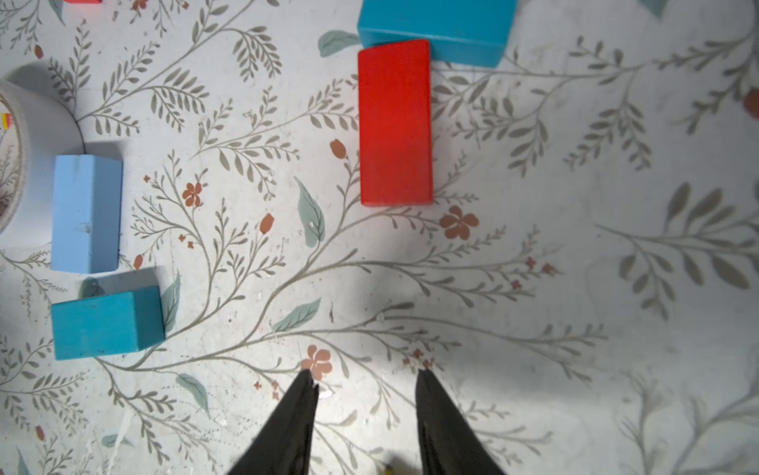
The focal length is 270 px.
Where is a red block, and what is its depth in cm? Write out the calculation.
Position in the image: (393, 66)
Edges: (360, 123), (430, 122)
Size in the image = sqrt((430 - 360)^2 + (123 - 122)^2) = 70 px
True size ≈ 2.8 cm
Depth = focal length * true size / size in the image = 270 * 2.8 / 70 = 10.8 cm
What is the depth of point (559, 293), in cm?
10.7
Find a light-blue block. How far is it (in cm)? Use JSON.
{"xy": [88, 177], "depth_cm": 14.3}
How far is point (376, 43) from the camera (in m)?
0.115
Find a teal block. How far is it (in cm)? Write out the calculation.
Position in the image: (465, 28)
Edges: (359, 33), (508, 33)
Size in the image = 508 - 359 = 149 px
True size ≈ 5.8 cm
Depth = focal length * true size / size in the image = 270 * 5.8 / 149 = 10.5 cm
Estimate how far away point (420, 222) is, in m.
0.119
